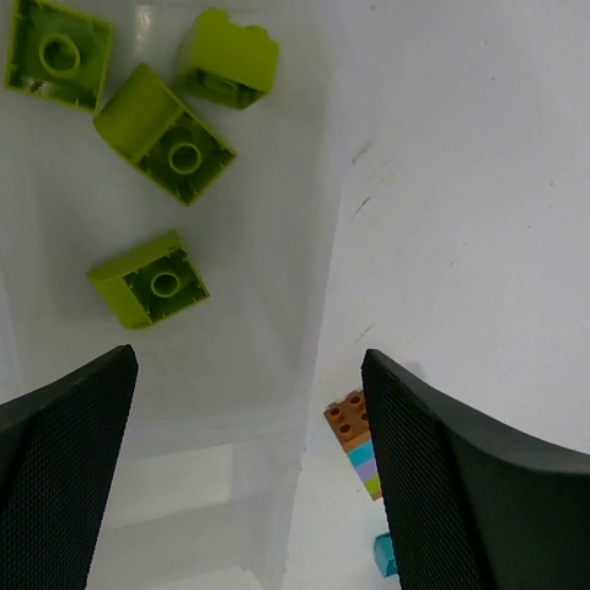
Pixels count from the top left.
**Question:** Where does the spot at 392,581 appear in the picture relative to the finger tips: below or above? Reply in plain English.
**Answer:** In the picture, the spot at 392,581 is below the finger tips.

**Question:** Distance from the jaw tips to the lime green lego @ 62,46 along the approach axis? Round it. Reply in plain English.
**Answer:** In the gripper's forward direction, the gap from the tips to the lime green lego @ 62,46 measures 4 in.

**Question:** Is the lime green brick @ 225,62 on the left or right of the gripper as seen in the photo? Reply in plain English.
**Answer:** To line up with the lime green brick @ 225,62, the gripper must shift left.

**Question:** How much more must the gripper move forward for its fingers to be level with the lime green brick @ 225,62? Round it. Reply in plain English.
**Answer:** The approach-axis offset between the TCP and the lime green brick @ 225,62 is 4 in.

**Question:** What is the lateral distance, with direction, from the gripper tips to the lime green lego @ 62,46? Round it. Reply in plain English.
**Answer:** The side-to-side move that centers the gripper on the lime green lego @ 62,46 is 3 in to the left.

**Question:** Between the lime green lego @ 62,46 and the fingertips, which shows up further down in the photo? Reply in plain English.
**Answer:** The fingertips are further down in the photo.

